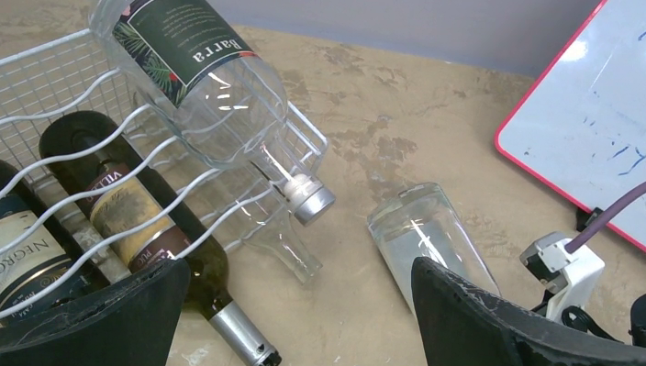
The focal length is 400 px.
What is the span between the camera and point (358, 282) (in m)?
0.437

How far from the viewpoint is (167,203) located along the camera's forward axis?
1.127 ft

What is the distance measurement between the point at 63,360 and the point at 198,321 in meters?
0.322

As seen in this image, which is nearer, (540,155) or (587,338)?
(587,338)

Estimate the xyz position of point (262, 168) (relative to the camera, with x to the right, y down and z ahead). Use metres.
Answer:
(-0.046, -0.011, 0.303)

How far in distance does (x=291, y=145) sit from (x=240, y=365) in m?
0.215

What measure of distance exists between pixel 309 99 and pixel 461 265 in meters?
0.297

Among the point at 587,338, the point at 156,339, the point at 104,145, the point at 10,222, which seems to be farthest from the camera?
the point at 104,145

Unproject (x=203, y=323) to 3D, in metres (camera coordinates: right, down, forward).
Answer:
(-0.116, 0.136, 0.374)

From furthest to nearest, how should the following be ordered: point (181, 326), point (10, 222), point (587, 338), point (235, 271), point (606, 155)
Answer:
point (606, 155)
point (235, 271)
point (181, 326)
point (10, 222)
point (587, 338)

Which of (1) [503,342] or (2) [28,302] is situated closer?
(1) [503,342]

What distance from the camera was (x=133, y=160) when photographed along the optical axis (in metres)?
0.354

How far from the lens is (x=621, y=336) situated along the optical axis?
1.634 feet

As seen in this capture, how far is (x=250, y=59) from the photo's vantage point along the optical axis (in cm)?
29.6

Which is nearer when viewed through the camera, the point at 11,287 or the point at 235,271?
the point at 11,287

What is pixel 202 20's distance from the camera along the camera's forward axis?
0.957 ft

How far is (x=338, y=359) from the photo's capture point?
15.40 inches

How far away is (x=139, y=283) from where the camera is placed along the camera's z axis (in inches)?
4.32

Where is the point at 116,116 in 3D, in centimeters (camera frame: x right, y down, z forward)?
(-22.2, -7.2, 42.4)

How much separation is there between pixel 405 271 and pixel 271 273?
0.145 meters

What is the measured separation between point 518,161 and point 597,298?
0.209 meters

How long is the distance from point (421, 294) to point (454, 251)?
0.281 m

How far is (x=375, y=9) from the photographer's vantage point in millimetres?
588
